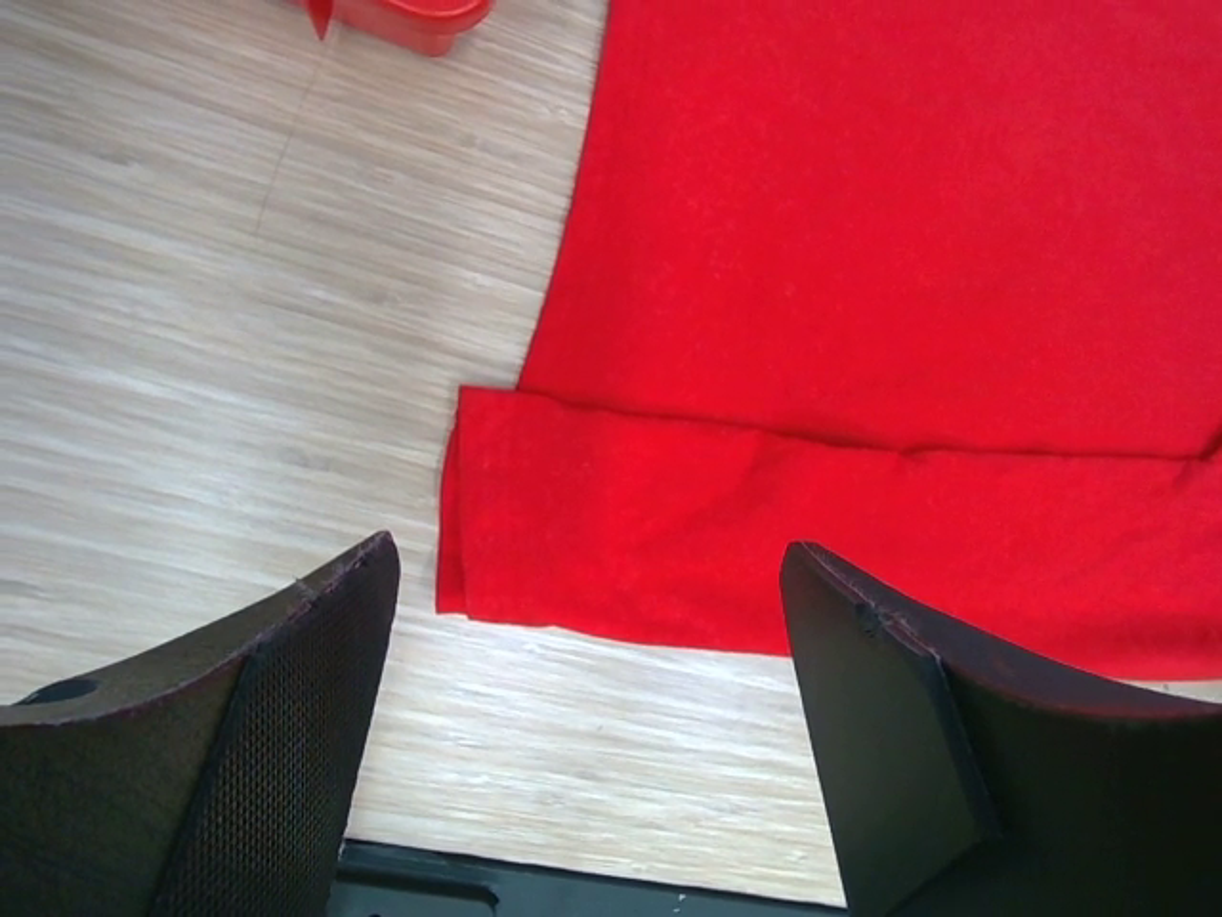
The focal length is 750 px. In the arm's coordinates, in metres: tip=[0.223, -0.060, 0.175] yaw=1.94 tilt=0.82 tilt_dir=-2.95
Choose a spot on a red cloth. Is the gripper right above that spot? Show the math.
Red cloth: pixel (884, 306)
Spot straight below the gripper: (524, 477)
Error right in the picture ≈ 0.159 m
Error up in the picture ≈ 0.073 m
Picture right, in the arm's axes = (cos(yaw), sin(yaw)) = (cos(1.94), sin(1.94)) = (-0.361, 0.933)
Picture up, in the arm's axes = (-sin(yaw), cos(yaw)) = (-0.933, -0.361)
Move = error right × picture right + error up × picture up = 0.159 × (-0.361, 0.933) + 0.073 × (-0.933, -0.361) = (-0.126, 0.122) m
Goal = tip + move = (0.223, -0.060) + (-0.126, 0.122) = (0.097, 0.062) m
Length of the move = √((-0.126)² + 0.122²) = 0.175 m
Lined up (within 0.02 m)? 0.175 ≥ 0.02, so no
